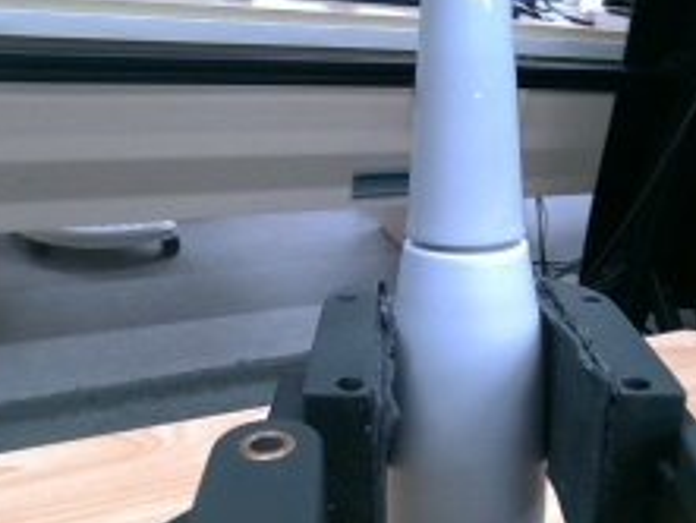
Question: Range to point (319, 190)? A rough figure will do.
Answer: Point (319, 190) sits about 148 centimetres away.

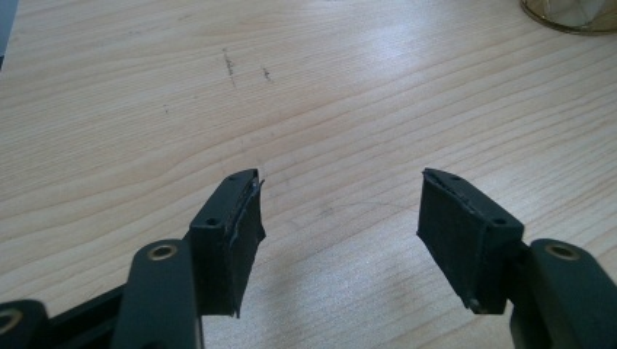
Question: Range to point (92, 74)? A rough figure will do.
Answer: Point (92, 74) sits about 21 centimetres away.

